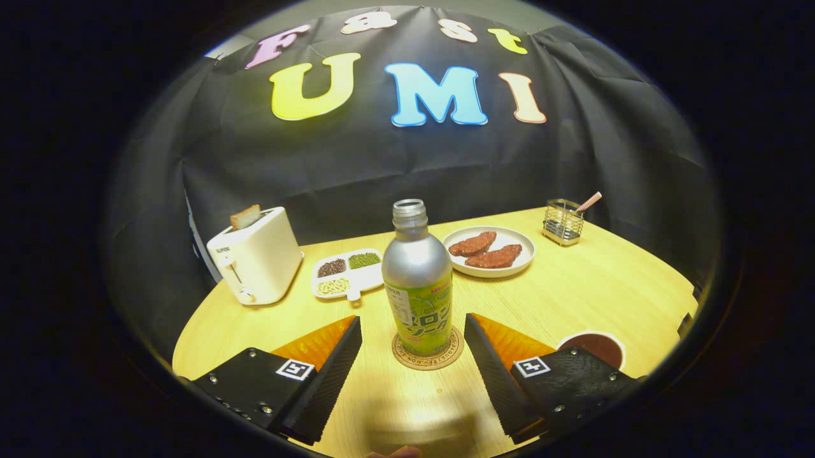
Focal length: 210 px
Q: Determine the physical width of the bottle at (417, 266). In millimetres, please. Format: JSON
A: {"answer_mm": 53}
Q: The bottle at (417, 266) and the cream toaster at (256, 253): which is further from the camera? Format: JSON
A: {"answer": "cream toaster"}
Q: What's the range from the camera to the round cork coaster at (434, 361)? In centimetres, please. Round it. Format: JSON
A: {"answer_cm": 20}
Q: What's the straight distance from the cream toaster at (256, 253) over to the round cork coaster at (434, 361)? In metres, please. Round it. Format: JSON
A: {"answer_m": 0.31}
